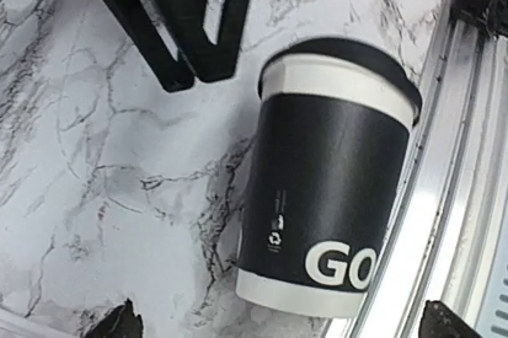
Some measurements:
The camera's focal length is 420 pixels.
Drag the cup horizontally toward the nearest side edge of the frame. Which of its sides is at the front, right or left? right
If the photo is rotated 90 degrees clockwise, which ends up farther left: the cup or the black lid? the cup
